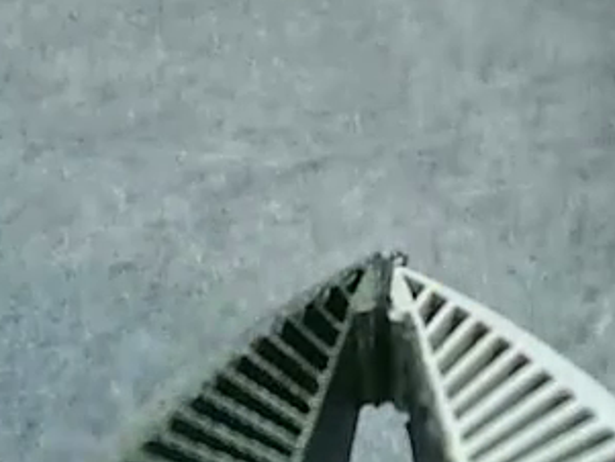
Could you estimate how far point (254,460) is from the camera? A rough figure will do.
about 94 mm

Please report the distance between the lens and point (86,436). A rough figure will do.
about 232 mm

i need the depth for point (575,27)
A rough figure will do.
about 259 mm

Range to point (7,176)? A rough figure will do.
about 274 mm

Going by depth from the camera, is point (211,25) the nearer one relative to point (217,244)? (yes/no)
no

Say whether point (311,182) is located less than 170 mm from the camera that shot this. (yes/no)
no

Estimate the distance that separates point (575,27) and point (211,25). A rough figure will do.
about 111 mm

